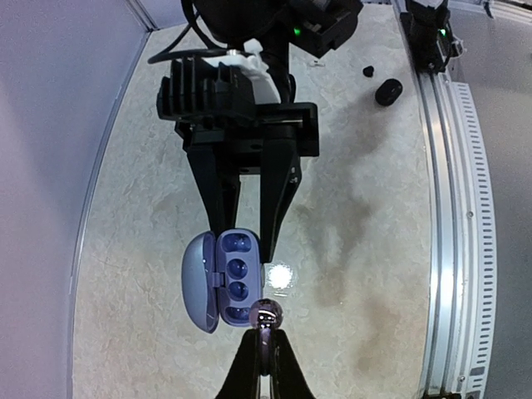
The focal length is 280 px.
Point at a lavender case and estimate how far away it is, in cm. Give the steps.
Location: (222, 278)
Opposite edges: (182, 285), (262, 277)
Span in pixels = sqrt((262 - 182)^2 + (285 - 277)^2) = 80 px
Real span: about 4.8 cm
Depth = focal length * real span / span in pixels = 280 * 4.8 / 80 = 16.8 cm
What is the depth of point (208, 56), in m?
0.11
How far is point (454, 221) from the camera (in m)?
0.39
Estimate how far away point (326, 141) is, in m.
0.49
